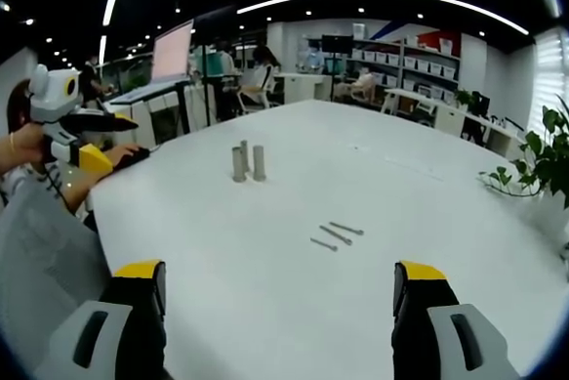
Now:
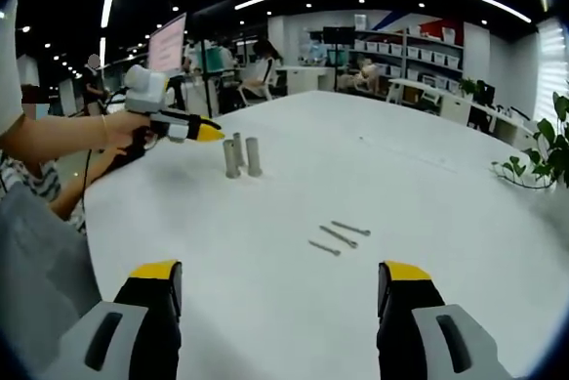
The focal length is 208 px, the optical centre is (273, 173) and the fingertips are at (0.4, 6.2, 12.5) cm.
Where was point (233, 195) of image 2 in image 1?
[239, 198]
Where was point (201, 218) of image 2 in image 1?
[211, 217]
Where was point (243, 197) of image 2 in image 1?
[248, 200]
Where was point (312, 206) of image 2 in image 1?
[312, 208]
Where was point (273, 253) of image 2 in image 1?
[279, 248]
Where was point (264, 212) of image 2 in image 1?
[269, 213]
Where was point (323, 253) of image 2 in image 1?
[323, 250]
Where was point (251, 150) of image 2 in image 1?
[257, 157]
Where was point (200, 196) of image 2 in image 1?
[209, 198]
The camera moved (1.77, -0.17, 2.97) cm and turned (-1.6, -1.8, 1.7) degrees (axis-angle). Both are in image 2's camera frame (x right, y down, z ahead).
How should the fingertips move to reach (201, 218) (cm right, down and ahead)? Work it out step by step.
In image 1: (211, 217)
Lens distortion: small
Corrected for the turn = (211, 217) rotated by (1.6, 1.8, -1.7) degrees = (220, 212)
Shift in x = 220 - 201 = 19 px
Pixels from centre = 220 - 273 = -53 px
Depth = (focal length · move right - pixels from centre · move ahead) / shift = (208 · 1.77 - (-53) · 2.97) / 19 = (368.16 - (-157.41)) / 19 = 525.57 / 19 = 27.7 cm
Right of the camera ≈ -10.1 cm
Down from the camera ≈ 6.3 cm
From the fingertips = (right, down, depth) - fingertips = (-10.1, 6.3, 27.7) - (0.4, 6.2, 12.5) = (-10.5, 0.1, 15.2) cm
Between the fingers? no
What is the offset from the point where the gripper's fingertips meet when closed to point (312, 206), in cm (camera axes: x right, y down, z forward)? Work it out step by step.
In image 1: (312, 208)
Lens distortion: small
Corrected for the turn = (312, 208) rotated by (1.6, 1.8, -1.7) degrees = (320, 201)
Shift in x = 320 - 312 = 8 px, too small to triangulate
Depth by eye ≈ 28.0 cm
Right of the camera ≈ 5.5 cm
Down from the camera ≈ 4.5 cm
From the fingertips = (right, down, depth) - fingertips = (5.5, 4.5, 28.0) - (0.4, 6.2, 12.5) = (5.1, -1.7, 15.5) cm
Between the fingers? no
